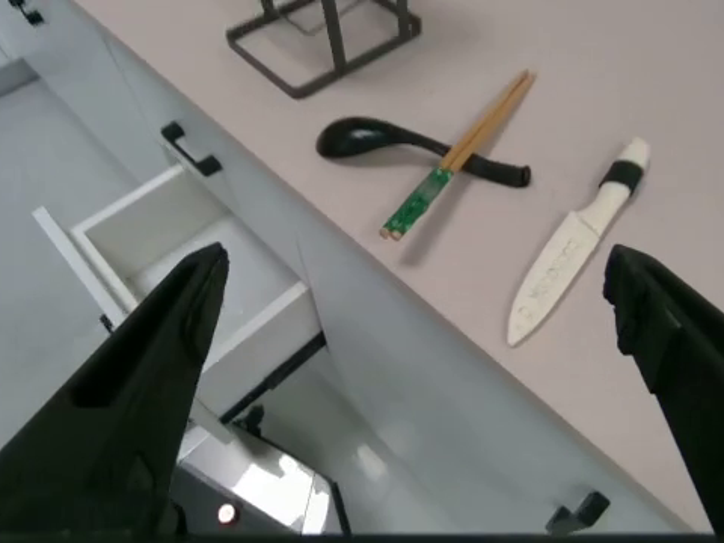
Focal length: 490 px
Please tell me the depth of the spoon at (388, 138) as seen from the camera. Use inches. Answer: ~14.2 inches
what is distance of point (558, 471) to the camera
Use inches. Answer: ~14.8 inches
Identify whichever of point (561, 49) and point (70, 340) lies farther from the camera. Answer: point (70, 340)
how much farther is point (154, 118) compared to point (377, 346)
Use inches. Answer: ~5.3 inches
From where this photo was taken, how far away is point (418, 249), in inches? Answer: ~13.2 inches
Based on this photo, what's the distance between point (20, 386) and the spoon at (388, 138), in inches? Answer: ~47.5 inches
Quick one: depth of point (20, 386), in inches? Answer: ~46.0 inches
